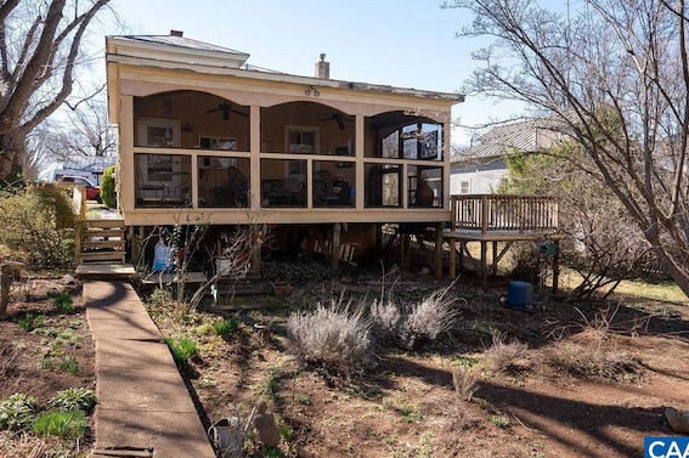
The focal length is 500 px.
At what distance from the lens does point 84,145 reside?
48.5 metres

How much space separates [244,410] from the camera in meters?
4.18

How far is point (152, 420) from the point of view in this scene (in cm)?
330

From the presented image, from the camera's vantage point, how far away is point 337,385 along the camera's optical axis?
4.98 m

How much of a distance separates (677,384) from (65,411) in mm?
6182

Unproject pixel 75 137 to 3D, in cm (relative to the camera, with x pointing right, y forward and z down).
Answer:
(-2655, 4850, -902)

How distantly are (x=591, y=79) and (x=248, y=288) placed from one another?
265 inches

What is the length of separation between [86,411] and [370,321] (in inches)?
161

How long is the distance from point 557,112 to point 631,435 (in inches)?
112

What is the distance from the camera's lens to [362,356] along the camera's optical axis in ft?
18.2

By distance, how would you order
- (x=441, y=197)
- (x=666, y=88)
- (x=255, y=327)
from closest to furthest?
1. (x=666, y=88)
2. (x=255, y=327)
3. (x=441, y=197)

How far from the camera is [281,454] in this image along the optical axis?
3.53m

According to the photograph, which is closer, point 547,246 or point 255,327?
point 255,327

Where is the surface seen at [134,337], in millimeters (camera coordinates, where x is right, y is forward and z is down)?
(-2171, 5114, 1115)

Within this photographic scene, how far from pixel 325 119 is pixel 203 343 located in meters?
8.67

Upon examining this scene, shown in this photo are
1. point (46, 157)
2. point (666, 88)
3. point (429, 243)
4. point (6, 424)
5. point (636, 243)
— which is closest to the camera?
point (6, 424)

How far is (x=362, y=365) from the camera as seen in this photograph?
18.2 ft

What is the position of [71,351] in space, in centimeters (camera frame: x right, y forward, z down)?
(-257, 465, 115)

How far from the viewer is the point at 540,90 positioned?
435cm

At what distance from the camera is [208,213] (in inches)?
379

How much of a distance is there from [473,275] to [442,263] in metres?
0.81

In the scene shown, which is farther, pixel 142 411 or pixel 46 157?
pixel 46 157
